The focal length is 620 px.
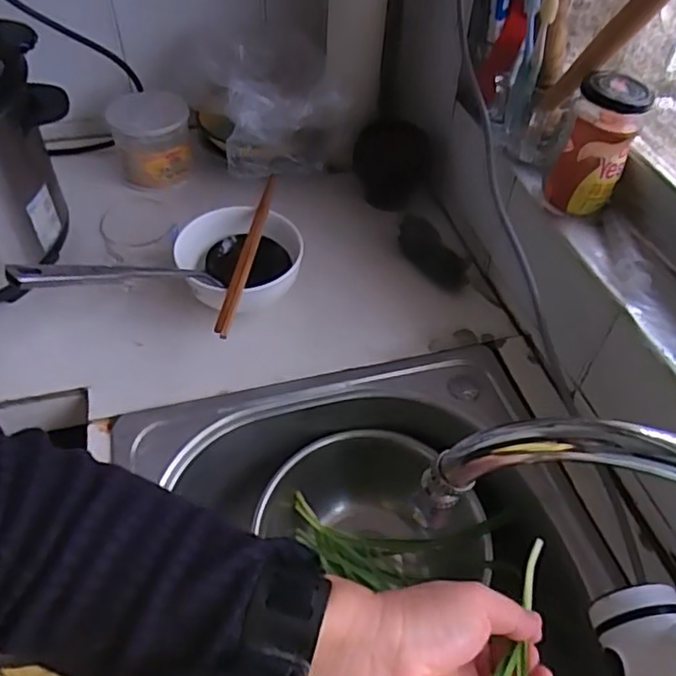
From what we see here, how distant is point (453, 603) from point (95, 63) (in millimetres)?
785

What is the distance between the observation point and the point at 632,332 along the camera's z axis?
0.541 metres

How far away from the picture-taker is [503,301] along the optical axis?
0.747m

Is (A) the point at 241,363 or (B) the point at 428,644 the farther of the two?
(A) the point at 241,363

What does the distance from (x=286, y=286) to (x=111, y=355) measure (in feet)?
0.663

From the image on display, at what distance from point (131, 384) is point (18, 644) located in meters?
0.393

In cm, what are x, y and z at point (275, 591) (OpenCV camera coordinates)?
(-3.0, 12.2, 30.5)

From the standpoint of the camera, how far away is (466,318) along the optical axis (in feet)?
2.350

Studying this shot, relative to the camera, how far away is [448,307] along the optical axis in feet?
2.376

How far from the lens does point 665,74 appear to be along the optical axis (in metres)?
0.550

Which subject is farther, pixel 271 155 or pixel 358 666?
pixel 271 155

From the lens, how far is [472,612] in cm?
32.6

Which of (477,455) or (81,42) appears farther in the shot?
(81,42)

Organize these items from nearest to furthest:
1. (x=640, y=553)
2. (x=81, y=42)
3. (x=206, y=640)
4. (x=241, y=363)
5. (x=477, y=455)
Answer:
1. (x=206, y=640)
2. (x=477, y=455)
3. (x=640, y=553)
4. (x=241, y=363)
5. (x=81, y=42)

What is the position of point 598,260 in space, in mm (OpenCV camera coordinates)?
(247, -73, 581)

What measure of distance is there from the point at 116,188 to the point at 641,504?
71.4 cm

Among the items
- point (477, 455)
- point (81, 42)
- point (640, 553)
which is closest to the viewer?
point (477, 455)

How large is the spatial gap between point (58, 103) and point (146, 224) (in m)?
0.147

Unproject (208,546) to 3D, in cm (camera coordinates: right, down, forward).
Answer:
(-6.3, 10.1, 31.0)

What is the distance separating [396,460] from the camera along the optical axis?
0.668 meters

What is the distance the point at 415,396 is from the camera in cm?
65.4

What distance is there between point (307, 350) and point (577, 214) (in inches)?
12.38

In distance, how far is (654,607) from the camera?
0.432 meters
